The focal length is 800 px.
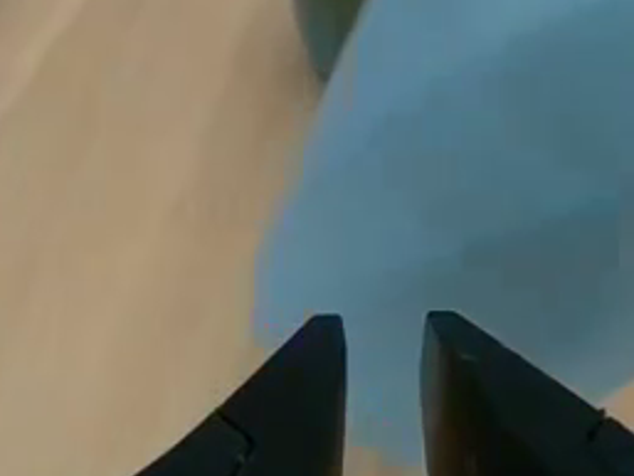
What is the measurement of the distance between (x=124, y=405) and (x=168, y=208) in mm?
68

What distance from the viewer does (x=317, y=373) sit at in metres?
0.084

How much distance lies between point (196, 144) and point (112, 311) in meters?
0.067

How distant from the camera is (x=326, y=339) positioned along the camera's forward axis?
94mm

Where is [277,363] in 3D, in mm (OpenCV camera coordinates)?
(-4, 13, 86)

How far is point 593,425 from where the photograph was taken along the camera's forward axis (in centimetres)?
7.3

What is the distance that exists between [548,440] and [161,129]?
238 mm

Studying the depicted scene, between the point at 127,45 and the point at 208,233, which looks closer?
the point at 208,233

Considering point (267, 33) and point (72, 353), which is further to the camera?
point (267, 33)

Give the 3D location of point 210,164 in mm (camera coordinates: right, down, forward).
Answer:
(-36, -25, 273)

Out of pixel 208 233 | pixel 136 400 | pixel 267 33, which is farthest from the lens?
pixel 267 33

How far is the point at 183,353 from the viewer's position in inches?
9.09

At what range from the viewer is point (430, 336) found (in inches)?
3.92

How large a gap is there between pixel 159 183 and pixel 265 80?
0.059m

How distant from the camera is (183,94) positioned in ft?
0.970

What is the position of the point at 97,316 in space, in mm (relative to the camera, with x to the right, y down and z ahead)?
(-69, 25, 251)

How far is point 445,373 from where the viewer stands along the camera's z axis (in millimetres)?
91

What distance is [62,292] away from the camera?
0.863 ft

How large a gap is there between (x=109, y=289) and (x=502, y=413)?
0.198 metres

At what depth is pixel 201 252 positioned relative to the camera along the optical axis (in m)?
0.250

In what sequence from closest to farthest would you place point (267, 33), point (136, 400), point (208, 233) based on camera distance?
point (136, 400) → point (208, 233) → point (267, 33)

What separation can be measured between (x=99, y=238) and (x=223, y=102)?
0.067 metres
